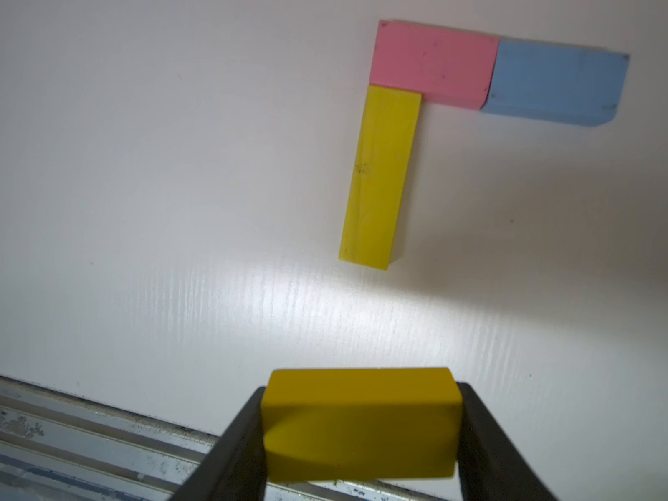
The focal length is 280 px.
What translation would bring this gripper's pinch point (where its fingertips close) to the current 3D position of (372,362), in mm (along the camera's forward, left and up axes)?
(82, -17, -17)

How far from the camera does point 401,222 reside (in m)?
0.165

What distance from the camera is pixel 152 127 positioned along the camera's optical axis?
18.7 cm

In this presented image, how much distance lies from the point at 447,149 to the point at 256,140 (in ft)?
0.374

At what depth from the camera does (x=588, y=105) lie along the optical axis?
0.419 feet

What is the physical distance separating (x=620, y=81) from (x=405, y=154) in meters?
0.107

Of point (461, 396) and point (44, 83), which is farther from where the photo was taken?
point (44, 83)

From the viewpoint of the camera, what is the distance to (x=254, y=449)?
0.081 m

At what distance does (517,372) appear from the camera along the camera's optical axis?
163mm

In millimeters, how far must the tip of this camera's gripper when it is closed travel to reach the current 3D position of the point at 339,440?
16

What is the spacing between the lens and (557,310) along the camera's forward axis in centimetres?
15.5

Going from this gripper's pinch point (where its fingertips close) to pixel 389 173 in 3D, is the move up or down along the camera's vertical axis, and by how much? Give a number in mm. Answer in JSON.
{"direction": "up", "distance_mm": 89}

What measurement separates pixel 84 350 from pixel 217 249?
12.7cm

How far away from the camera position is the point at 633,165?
14.0 centimetres

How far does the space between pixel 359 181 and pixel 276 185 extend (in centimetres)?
5.3

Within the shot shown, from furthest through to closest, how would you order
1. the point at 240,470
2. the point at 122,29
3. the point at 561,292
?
the point at 122,29 → the point at 561,292 → the point at 240,470

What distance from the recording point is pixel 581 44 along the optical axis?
0.139 metres

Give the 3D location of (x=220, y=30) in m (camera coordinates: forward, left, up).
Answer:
(0.172, 0.067, 0.122)

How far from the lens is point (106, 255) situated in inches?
8.06

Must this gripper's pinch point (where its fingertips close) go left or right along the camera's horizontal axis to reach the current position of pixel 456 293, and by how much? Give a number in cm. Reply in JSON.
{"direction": "right", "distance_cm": 6.6}

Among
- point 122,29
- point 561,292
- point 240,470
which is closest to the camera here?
point 240,470

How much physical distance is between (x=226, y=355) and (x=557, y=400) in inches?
8.32

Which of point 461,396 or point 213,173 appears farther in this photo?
point 213,173

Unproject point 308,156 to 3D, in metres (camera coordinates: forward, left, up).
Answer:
(0.170, 0.015, 0.053)

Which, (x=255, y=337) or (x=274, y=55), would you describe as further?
(x=255, y=337)

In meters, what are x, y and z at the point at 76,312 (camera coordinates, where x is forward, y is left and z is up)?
(0.215, 0.181, -0.041)

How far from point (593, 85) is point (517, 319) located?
120mm
